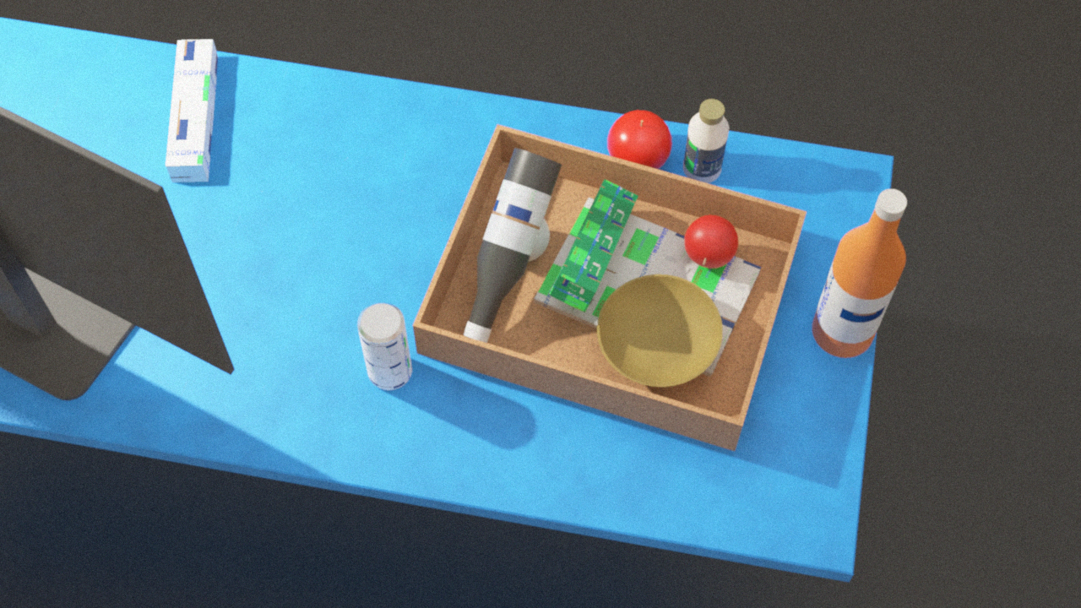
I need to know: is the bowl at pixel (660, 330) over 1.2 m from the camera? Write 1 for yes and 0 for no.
1
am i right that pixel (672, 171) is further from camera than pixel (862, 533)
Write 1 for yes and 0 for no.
0
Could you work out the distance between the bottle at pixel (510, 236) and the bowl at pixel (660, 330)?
0.22 m.
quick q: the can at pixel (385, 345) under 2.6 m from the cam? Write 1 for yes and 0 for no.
1
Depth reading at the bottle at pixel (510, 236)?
1.85 m.
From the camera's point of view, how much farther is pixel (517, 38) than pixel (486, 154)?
0.97 m.
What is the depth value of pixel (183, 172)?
2.00 m.
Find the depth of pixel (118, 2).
2.96 m.
